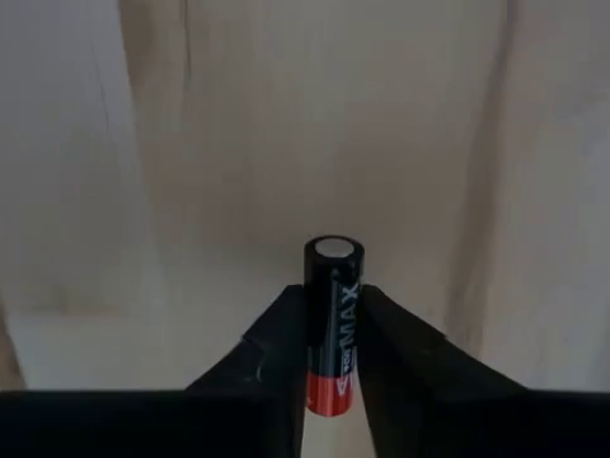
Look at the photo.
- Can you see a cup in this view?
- No, there is no cup.
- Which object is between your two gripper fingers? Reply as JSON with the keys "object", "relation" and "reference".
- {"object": "battery", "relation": "between", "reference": "gripper fingers"}
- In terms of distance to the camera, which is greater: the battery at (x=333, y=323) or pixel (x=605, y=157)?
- pixel (x=605, y=157)
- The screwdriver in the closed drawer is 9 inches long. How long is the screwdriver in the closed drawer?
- 9 inches
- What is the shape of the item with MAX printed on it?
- A cylinder
